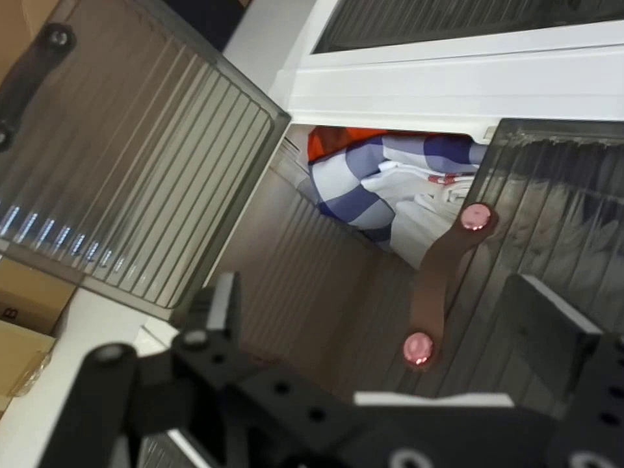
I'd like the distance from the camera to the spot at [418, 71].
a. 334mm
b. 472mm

a.

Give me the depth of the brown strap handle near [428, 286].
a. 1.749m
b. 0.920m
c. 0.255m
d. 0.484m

c.

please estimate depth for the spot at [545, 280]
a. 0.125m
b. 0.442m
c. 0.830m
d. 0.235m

d.

